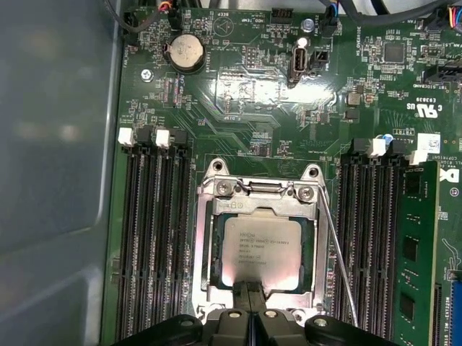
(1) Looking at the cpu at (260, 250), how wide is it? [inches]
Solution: Around 1.7 inches, I'd say.
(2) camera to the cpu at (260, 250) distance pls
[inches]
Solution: It's roughly 6.2 inches from the lens.
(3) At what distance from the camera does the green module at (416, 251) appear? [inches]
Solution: About 5.6 inches.
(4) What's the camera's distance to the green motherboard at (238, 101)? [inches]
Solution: It's 6.7 inches away.
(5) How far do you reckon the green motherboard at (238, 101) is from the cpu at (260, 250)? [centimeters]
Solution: Roughly 8.7 centimeters.
